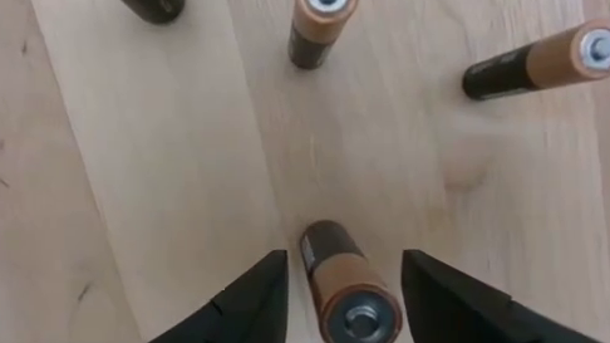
<question>To get the copper-tipped battery near x=574, y=57 over to the small dark copper-ended battery near x=359, y=313, would it have to go right or left in the image?</question>
<answer>left</answer>
<question>Answer down or up: on screen, which way is the copper-tipped battery near x=574, y=57 from the small dark copper-ended battery near x=359, y=313?</question>
<answer>up</answer>
